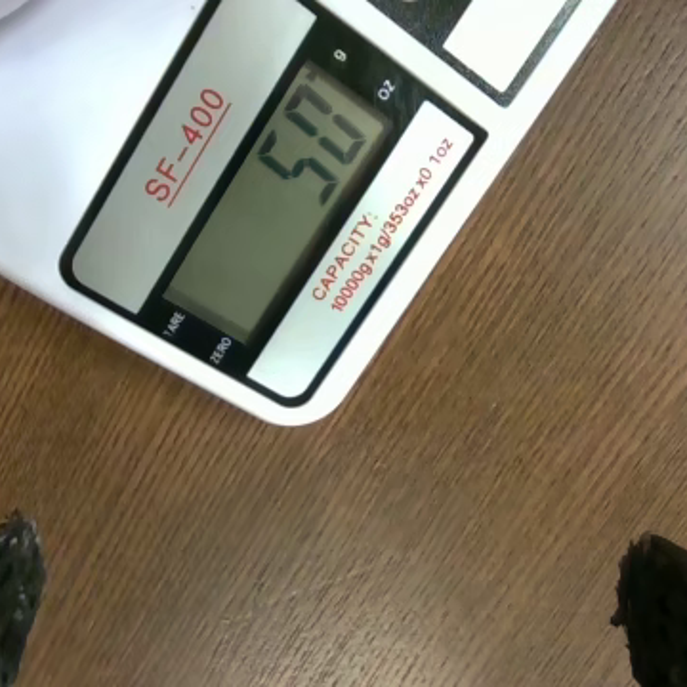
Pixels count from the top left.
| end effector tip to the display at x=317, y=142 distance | 3.0 inches |
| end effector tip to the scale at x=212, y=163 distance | 2.9 inches |
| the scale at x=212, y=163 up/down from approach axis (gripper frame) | up: 2.0 inches |
